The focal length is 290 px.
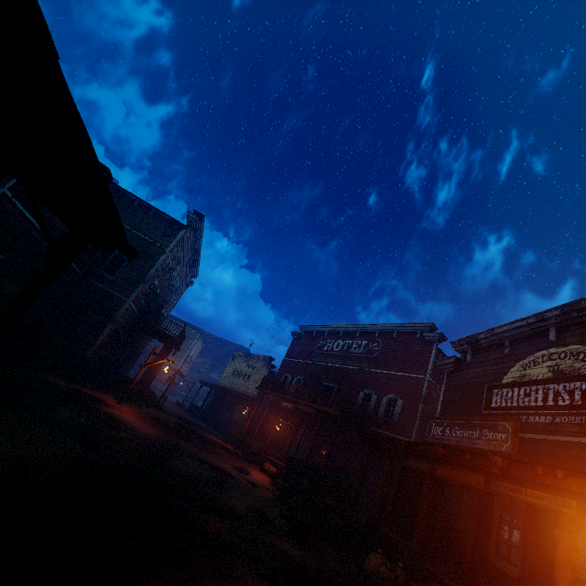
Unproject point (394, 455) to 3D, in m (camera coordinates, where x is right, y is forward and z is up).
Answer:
(3.84, 11.12, -6.17)

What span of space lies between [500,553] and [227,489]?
7.91 m

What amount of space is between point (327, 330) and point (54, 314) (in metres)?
20.9

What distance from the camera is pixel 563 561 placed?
16.1ft

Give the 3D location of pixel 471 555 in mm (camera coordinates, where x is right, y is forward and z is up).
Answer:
(5095, 8383, -7505)

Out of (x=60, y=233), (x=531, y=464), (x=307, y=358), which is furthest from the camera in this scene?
(x=307, y=358)

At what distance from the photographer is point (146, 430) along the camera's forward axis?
40.4 feet

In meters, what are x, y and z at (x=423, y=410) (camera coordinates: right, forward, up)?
(7.97, 17.91, -7.19)

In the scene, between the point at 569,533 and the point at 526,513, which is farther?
the point at 526,513

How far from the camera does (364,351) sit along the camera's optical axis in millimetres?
23797

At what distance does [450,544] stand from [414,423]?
8038mm

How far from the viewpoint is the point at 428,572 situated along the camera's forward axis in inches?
282

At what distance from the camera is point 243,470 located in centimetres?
1409

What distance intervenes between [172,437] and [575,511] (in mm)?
14058

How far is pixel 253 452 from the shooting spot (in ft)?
66.0

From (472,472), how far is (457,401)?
5207 millimetres

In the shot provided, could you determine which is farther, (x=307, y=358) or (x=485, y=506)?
(x=307, y=358)

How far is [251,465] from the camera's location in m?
17.5

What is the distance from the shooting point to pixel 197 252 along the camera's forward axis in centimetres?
2645

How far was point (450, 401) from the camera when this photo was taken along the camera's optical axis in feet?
40.3

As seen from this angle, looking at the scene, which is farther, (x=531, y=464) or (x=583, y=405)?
(x=583, y=405)

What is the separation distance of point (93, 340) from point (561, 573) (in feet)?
64.1

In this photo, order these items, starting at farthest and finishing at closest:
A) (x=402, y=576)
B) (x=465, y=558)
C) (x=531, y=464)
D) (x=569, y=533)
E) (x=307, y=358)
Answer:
(x=307, y=358), (x=465, y=558), (x=402, y=576), (x=531, y=464), (x=569, y=533)
